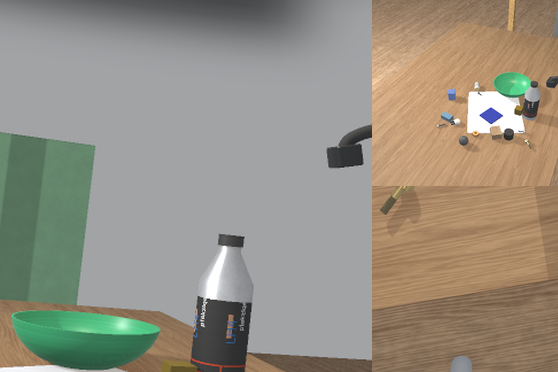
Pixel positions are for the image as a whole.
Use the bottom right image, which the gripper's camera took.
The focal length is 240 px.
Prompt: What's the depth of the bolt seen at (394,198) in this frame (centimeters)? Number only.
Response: 24.4

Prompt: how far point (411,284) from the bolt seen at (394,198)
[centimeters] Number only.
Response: 9.3

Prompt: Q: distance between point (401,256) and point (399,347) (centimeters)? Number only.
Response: 85.1

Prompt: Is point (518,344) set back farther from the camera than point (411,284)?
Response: yes

